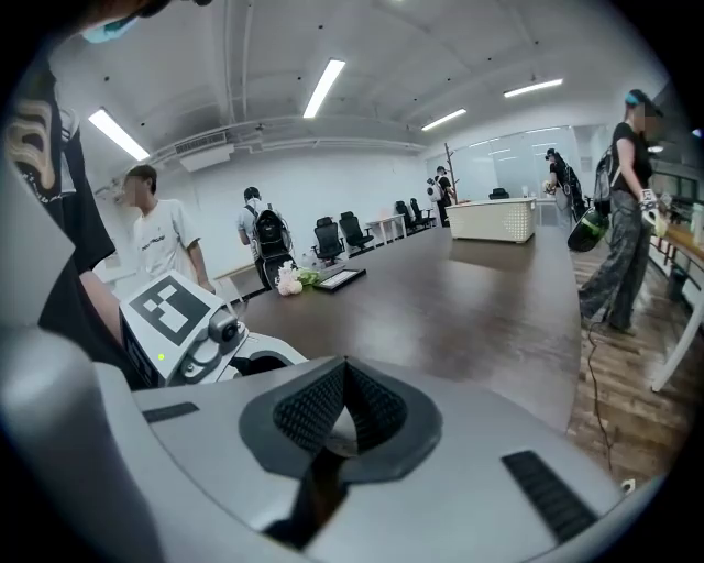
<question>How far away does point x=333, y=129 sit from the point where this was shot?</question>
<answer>10.2 ft.</answer>
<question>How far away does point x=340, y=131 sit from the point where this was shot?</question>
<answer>10.4 ft.</answer>
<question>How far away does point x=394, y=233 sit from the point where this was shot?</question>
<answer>14.3 ft.</answer>
